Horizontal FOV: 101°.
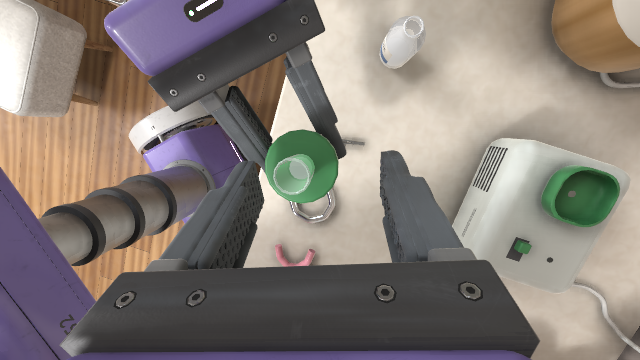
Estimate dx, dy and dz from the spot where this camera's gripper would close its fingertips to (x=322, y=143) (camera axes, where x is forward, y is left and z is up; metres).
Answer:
(0.016, -0.002, 0.022)

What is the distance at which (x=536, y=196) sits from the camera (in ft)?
0.87

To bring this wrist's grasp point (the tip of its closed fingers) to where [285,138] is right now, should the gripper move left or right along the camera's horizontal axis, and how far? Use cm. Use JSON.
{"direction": "left", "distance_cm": 2.1}

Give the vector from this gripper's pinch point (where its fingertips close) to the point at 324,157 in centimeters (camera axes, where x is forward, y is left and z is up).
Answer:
(1.7, -0.3, 1.3)

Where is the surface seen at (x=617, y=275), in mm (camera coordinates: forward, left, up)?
(351, -391, -125)

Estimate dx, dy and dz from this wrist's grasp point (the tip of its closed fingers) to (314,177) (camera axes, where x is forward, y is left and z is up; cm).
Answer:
(2.0, 0.3, 0.0)

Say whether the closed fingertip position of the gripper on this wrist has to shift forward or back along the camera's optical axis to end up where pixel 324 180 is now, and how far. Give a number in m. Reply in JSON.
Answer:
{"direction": "forward", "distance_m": 0.020}

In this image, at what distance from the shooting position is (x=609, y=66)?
265 mm

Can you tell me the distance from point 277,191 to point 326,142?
0.05m

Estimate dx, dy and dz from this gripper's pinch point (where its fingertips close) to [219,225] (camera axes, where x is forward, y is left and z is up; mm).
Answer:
(-52, 38, -19)

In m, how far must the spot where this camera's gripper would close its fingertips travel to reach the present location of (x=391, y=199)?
0.06

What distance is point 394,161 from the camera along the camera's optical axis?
0.427 ft

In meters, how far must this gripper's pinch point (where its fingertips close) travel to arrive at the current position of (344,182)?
0.20

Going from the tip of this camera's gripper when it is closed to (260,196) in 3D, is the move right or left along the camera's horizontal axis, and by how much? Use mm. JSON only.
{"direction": "left", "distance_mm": 34}

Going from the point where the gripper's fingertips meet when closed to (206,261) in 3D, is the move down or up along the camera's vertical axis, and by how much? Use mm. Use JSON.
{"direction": "down", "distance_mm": 28}

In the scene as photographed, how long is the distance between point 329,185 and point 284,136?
0.04 metres

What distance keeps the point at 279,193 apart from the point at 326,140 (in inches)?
1.84

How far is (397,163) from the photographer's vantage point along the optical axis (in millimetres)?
128

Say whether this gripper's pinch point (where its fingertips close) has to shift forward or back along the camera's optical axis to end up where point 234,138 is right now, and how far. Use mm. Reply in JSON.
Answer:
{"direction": "forward", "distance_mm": 23}

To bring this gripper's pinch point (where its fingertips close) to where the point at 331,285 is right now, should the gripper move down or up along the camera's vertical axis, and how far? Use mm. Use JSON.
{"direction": "down", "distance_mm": 26}
